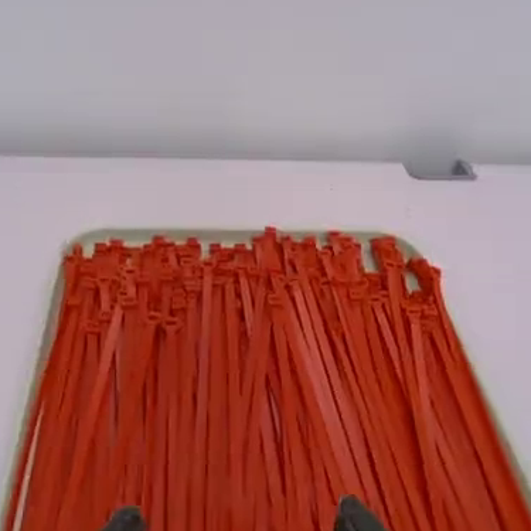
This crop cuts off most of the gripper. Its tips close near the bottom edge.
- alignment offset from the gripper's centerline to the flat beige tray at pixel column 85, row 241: 0.112 meters left; 0.048 meters down
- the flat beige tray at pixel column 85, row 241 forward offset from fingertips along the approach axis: 0.325 meters
